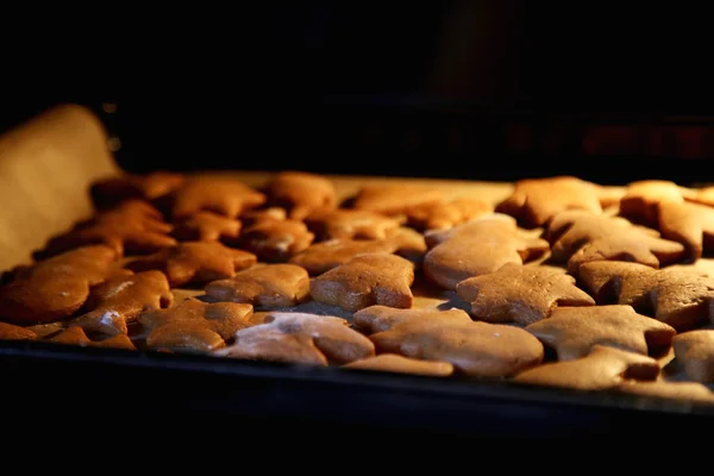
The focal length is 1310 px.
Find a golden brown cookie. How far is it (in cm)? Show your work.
Position in the image: (450, 339)
Edge pixels: (355, 320), (540, 358)
Size in the image = sqrt((540 - 355)^2 + (358 - 320)^2) = 189 px
Actual size ≈ 7.0 cm
Depth = focal length * actual size / size in the image = 1310 * 7.0 / 189 = 48.5 cm
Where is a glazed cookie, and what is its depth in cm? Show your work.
Position in the image: (300, 340)
Edge pixels: (215, 352), (371, 343)
Size in the image = sqrt((371 - 215)^2 + (352 - 343)^2) = 156 px
Actual size ≈ 5.9 cm
Depth = focal length * actual size / size in the image = 1310 * 5.9 / 156 = 49.5 cm
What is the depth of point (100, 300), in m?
0.55
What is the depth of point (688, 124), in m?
0.61
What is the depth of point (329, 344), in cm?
49.0
